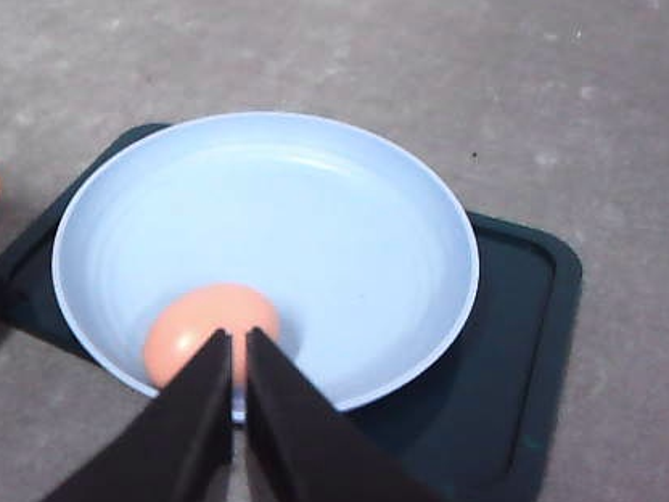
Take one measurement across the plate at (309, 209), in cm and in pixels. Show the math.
Physical size ≈ 19.5 cm
Edge pixels: (54, 241), (478, 273)
Size in pixels = √((478 - 54)² + (273 - 241)²) = 425 px
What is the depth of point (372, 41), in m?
0.545
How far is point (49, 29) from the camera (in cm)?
57.3
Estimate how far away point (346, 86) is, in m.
0.500
